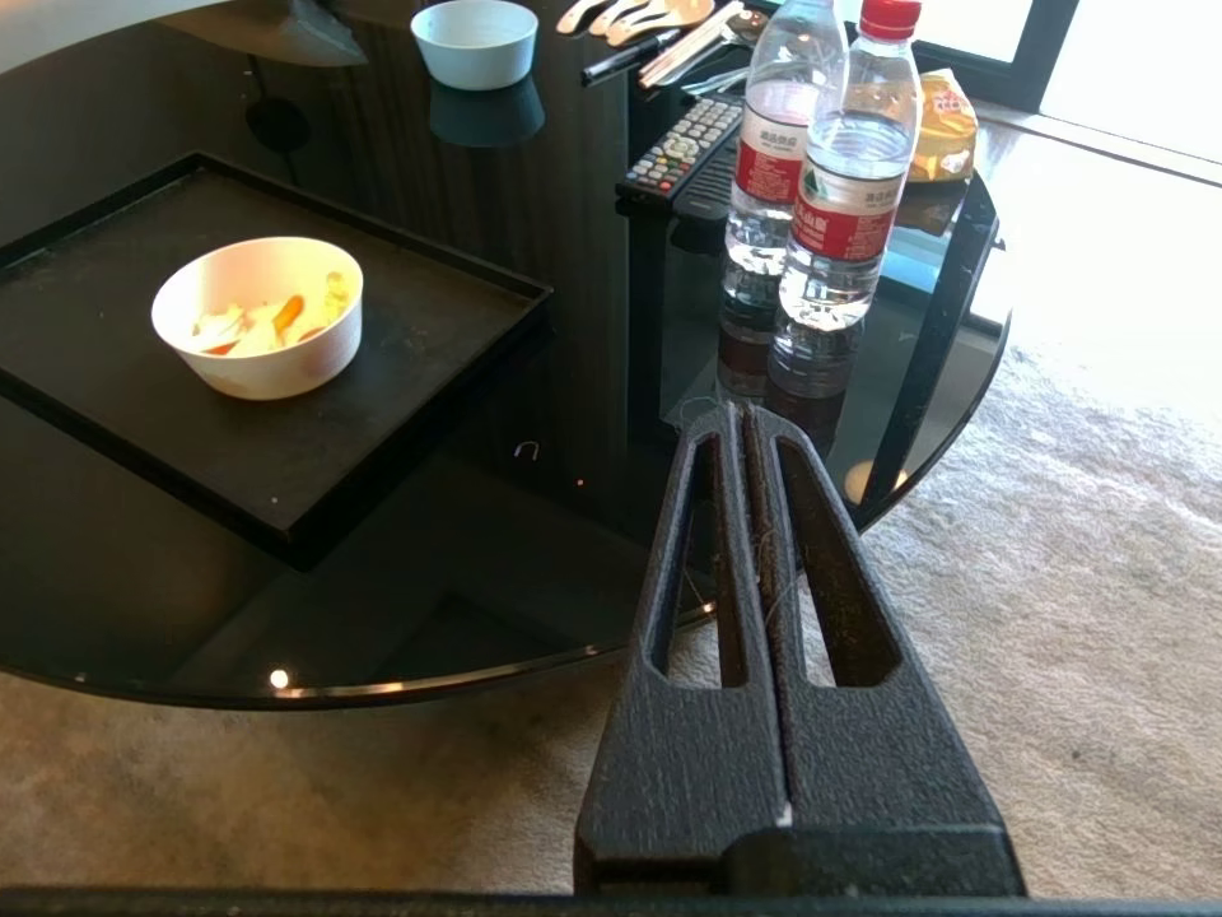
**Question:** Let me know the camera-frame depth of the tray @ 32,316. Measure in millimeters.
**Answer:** About 539mm.

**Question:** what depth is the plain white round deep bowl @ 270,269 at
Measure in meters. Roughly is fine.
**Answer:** 0.54m.

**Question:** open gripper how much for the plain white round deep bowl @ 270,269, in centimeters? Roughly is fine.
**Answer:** roughly 12cm

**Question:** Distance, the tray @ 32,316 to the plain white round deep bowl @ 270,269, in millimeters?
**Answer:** That's roughly 165mm.

